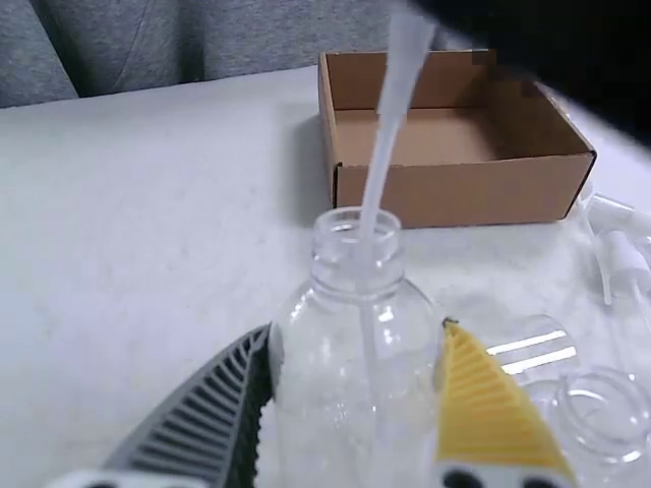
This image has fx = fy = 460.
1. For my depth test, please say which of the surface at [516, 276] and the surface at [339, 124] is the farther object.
surface at [339, 124]
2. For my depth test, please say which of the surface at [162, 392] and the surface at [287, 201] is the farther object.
surface at [287, 201]
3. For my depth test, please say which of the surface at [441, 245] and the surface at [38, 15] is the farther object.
surface at [38, 15]
